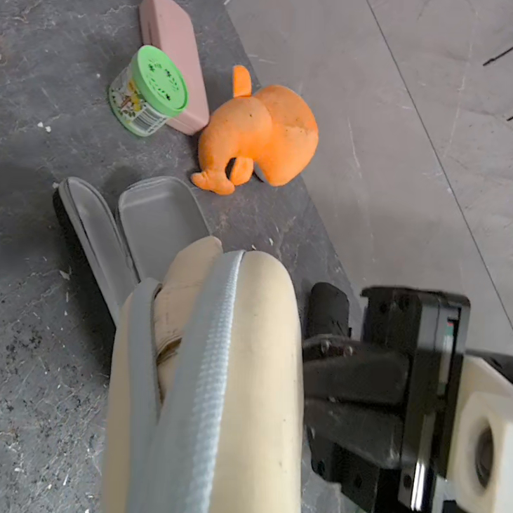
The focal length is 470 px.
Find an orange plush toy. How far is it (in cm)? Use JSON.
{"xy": [264, 129], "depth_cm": 57.8}
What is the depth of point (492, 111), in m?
0.659
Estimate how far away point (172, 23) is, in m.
0.564
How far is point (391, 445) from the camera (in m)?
0.193
